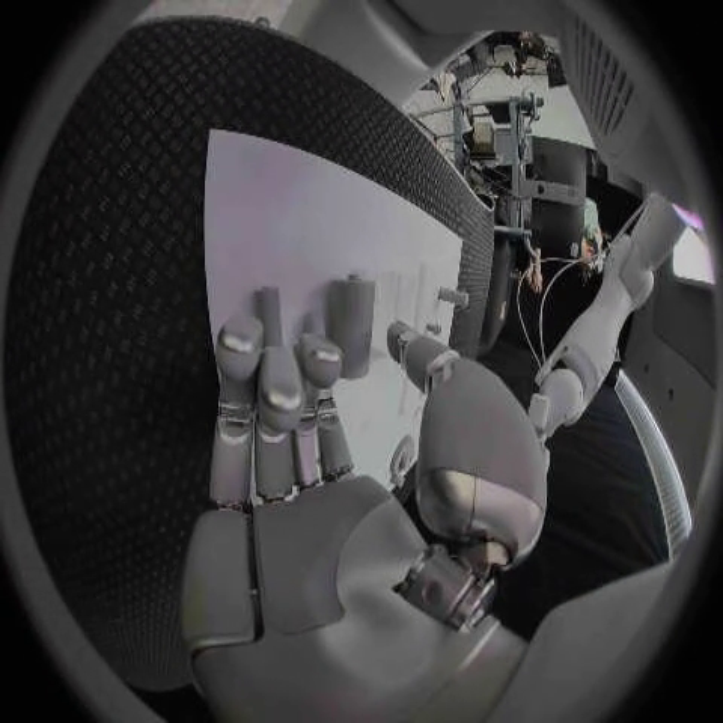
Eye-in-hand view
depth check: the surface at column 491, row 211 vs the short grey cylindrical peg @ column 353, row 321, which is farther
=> the surface at column 491, row 211
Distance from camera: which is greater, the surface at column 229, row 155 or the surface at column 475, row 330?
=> the surface at column 475, row 330
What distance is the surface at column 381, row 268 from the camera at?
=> 186 millimetres
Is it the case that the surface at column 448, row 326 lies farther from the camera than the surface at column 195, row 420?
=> yes
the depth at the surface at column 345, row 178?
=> 134 millimetres
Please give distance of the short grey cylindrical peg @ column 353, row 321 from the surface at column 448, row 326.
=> 281 millimetres
